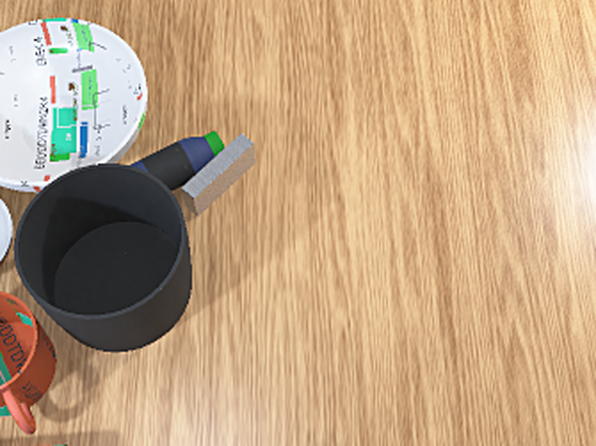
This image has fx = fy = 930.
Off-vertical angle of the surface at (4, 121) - 67°
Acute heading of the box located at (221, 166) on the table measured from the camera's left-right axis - 48°
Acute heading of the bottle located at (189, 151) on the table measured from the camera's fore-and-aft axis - 61°
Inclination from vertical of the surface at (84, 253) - 90°
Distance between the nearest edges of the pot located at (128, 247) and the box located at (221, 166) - 2.9 cm
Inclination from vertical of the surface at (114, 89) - 61°
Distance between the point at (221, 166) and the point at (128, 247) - 12.0 cm
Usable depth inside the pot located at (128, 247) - 10.4 cm
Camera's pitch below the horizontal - 65°
